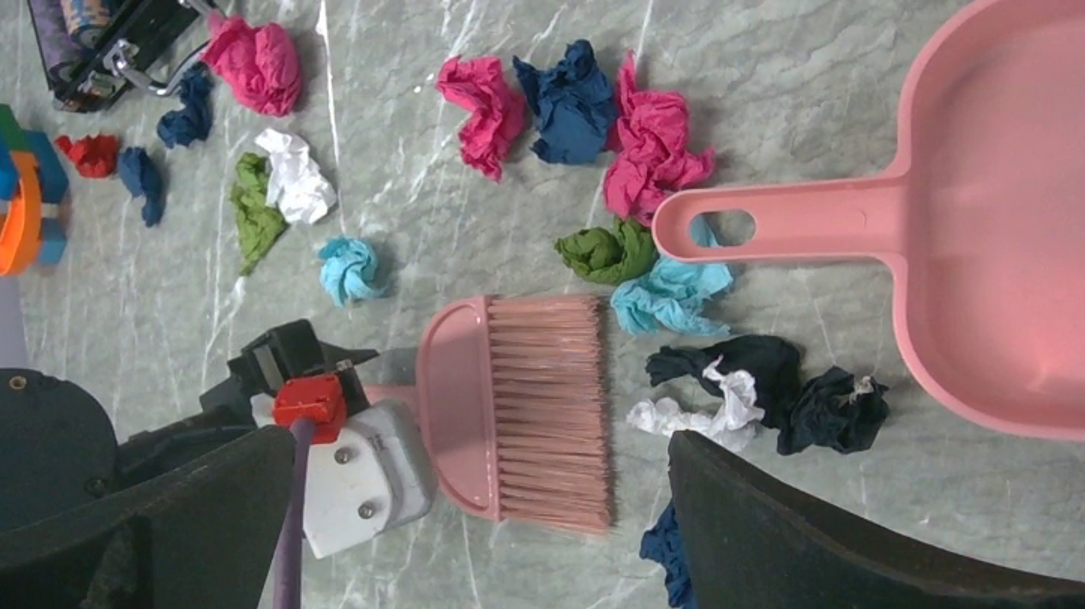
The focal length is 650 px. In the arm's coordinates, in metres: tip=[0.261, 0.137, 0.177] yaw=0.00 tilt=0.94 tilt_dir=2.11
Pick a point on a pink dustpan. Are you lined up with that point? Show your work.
Pink dustpan: pixel (988, 216)
Going straight down, the gripper lands at: (693, 370)
Offset right in the image ≈ 0.095 m
Offset up in the image ≈ 0.058 m
Image right, in the arm's axes = (cos(yaw), sin(yaw)) = (cos(0.00), sin(0.00)) = (1.000, 0.000)
Image up, in the arm's axes = (-sin(yaw), cos(yaw)) = (0.000, 1.000)
Move = offset right * image right + offset up * image up = 0.095 * (1.000, 0.000) + 0.058 * (0.000, 1.000) = (0.095, 0.058) m
New position = tip + move = (0.261, 0.137) + (0.095, 0.058) = (0.356, 0.195) m
Distance to move = sqrt(0.095^2 + 0.058^2) = 0.111 m
Lined up (within 0.02 m)? 0.111 >= 0.02, so no
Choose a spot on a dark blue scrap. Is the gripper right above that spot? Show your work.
Dark blue scrap: pixel (568, 90)
Going straight down, the gripper lands at: (693, 370)
Offset right in the image ≈ -0.062 m
Offset up in the image ≈ 0.121 m
Image right, in the arm's axes = (cos(yaw), sin(yaw)) = (cos(0.00), sin(0.00)) = (1.000, 0.000)
Image up, in the arm's axes = (-sin(yaw), cos(yaw)) = (0.000, 1.000)
Move = offset right * image right + offset up * image up = -0.062 * (1.000, 0.000) + 0.121 * (0.000, 1.000) = (-0.062, 0.121) m
New position = tip + move = (0.261, 0.137) + (-0.062, 0.121) = (0.199, 0.258) m
Distance to move = sqrt((-0.062)^2 + 0.121^2) = 0.136 m
Lined up (within 0.02 m)? 0.136 >= 0.02, so no
